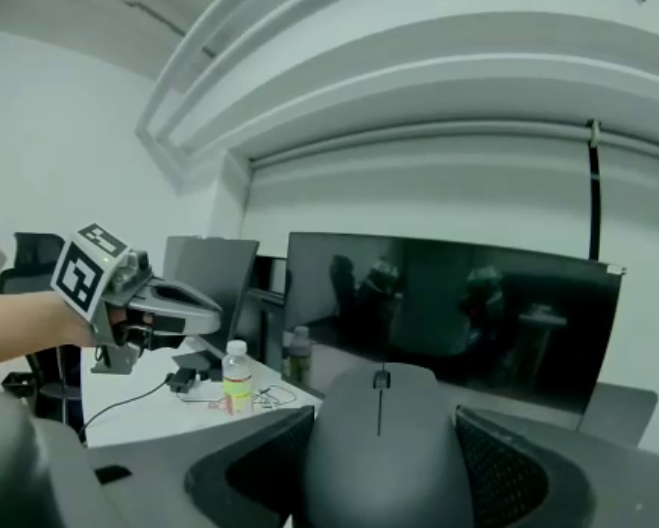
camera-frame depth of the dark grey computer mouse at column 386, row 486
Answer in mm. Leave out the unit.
47

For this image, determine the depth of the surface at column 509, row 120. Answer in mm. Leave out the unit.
570

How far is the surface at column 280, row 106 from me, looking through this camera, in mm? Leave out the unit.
1090

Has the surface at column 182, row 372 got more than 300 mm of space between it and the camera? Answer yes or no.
Yes

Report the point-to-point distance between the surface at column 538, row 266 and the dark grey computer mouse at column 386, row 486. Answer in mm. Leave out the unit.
332

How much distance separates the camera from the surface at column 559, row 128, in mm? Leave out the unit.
460

